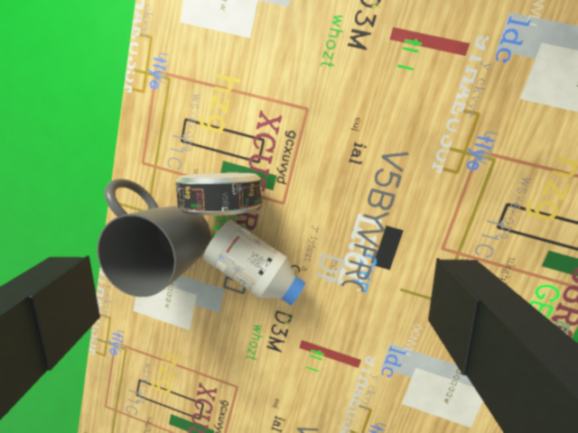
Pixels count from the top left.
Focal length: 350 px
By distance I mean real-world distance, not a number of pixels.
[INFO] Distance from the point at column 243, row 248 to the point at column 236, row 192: 6.7 cm
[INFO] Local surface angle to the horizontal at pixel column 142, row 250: 85 degrees
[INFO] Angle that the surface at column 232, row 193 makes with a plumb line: 52 degrees
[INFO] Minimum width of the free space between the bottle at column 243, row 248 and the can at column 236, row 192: 1.5 cm
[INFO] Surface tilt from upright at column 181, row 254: 2 degrees
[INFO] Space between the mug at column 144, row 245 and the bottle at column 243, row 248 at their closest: 0.7 cm
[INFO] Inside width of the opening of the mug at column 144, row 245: 7.9 cm
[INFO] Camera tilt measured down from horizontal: 75 degrees
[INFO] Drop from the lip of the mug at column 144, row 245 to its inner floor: 9.4 cm
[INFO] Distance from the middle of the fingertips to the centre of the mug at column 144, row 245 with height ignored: 18.2 cm
